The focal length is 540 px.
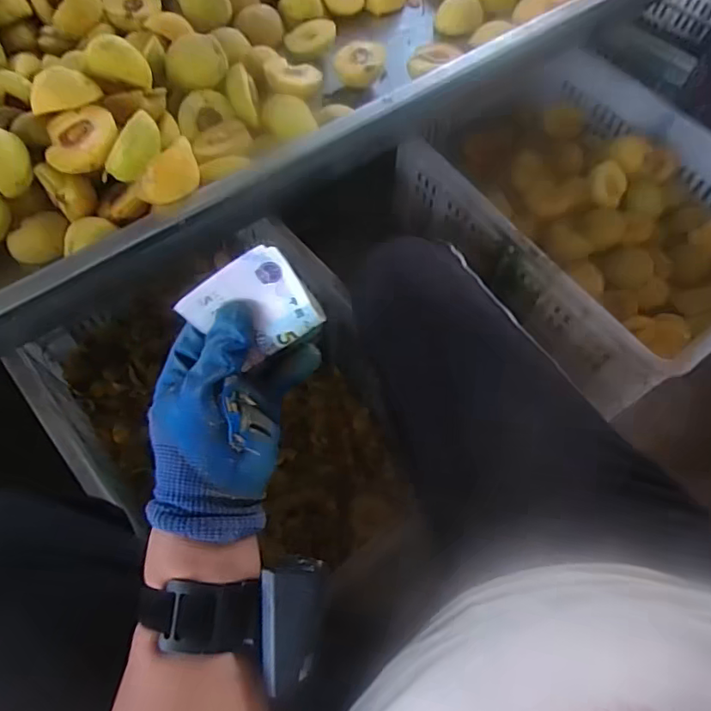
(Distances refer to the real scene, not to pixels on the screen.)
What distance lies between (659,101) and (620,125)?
0.07 m

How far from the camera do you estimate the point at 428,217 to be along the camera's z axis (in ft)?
2.88

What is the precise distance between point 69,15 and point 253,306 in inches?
20.15

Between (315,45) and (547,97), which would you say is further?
(547,97)

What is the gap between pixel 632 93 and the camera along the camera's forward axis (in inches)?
33.27

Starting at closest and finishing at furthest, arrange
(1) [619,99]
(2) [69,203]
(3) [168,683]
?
(3) [168,683] < (2) [69,203] < (1) [619,99]

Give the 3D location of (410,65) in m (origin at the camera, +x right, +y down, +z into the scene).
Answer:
(0.062, -0.327, 0.613)

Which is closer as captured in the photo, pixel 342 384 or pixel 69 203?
pixel 69 203

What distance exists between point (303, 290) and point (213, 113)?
0.34m

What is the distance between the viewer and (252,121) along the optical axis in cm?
57.7

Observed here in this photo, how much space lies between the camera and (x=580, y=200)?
0.76 meters

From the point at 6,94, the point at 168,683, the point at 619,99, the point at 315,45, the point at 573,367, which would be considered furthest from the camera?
the point at 619,99

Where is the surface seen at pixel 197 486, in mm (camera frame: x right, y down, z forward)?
(-89, 74, 300)

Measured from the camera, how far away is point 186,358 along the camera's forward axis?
324mm

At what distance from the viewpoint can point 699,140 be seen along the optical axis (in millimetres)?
786

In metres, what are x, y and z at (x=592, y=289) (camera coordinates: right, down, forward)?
(0.327, -0.090, 0.746)

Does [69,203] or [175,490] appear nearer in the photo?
[175,490]

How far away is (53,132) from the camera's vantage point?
0.48 meters

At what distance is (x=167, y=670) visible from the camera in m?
0.28

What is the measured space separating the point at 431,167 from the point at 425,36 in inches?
6.51

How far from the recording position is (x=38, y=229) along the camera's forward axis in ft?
1.72

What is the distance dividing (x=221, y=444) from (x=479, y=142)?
2.840ft

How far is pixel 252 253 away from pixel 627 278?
0.64 m
